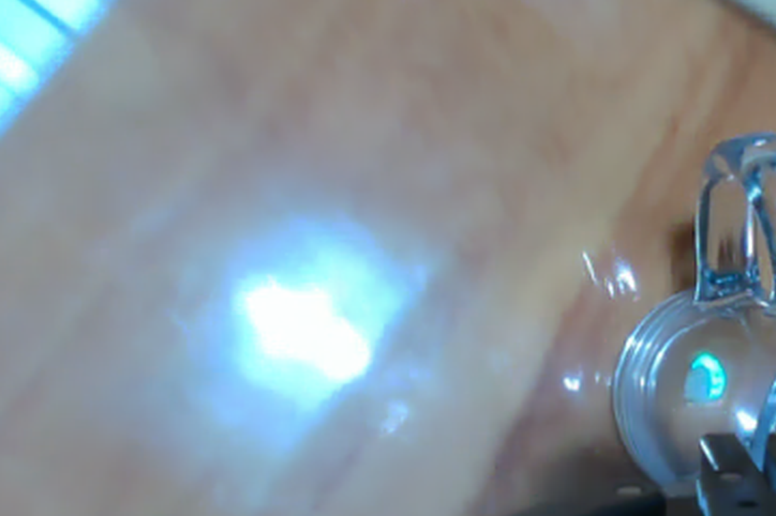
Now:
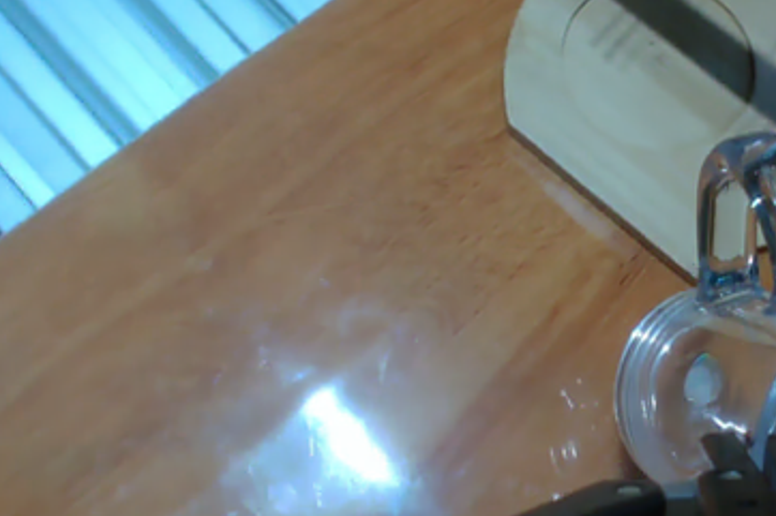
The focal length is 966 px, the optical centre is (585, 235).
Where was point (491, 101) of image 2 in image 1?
out of view
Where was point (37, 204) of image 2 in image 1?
[19, 80]
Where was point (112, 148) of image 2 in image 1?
out of view
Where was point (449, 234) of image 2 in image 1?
[531, 43]
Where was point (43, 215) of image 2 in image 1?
[32, 92]
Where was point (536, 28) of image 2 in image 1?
out of view
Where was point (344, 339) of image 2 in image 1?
[437, 187]
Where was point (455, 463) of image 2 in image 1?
[595, 307]
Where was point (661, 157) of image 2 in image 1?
out of view
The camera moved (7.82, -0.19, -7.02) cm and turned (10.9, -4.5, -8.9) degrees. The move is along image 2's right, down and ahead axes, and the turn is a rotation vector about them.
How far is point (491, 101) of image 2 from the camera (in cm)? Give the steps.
In image 1: out of view, so can't triangulate
Depth ≈ 47.3 cm
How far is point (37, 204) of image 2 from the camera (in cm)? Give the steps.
In image 1: (19, 80)
Lens distortion: small
Without the rotation = (19, 80) rotated by (-10.9, 4.5, 8.9) degrees = (141, 192)
Shift in x = 141 - 37 = 104 px
Pixels from centre = 141 - 585 = -444 px
Depth = (focal length · move right - pixels from centre · move ahead) / shift = (966 · 7.82 - (-444) · (-7.02)) / 104 = (7554.12 - 3116.88) / 104 = 4437.24 / 104 = 42.7 cm
